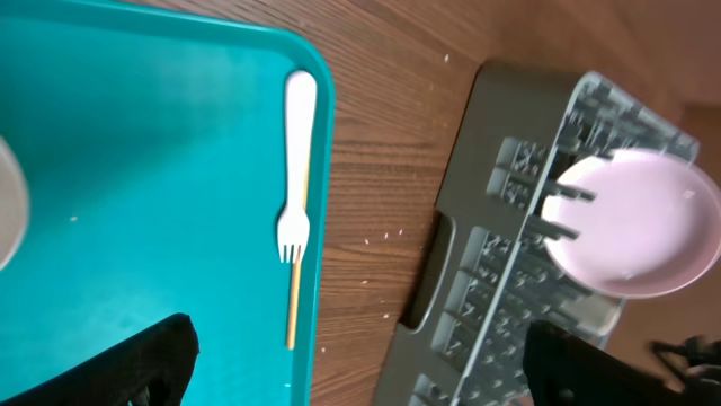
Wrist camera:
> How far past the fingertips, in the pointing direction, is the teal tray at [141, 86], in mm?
about 154 mm
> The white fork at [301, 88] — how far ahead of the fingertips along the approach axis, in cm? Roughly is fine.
about 20 cm
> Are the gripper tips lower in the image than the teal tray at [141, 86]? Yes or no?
yes
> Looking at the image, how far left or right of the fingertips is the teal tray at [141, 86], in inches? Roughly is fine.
5 in left
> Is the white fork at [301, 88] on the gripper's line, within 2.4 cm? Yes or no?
no
